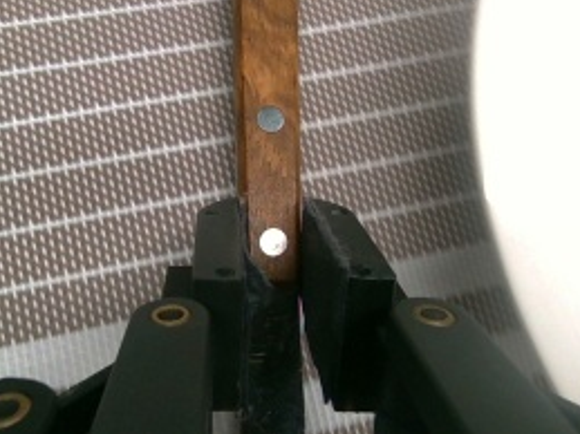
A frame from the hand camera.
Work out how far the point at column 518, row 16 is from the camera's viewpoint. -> 0.11m
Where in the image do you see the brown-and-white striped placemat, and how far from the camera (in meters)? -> column 27, row 135, 0.11m
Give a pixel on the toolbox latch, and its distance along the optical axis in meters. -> can't see any toolbox latch
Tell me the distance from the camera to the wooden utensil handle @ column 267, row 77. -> 0.11m
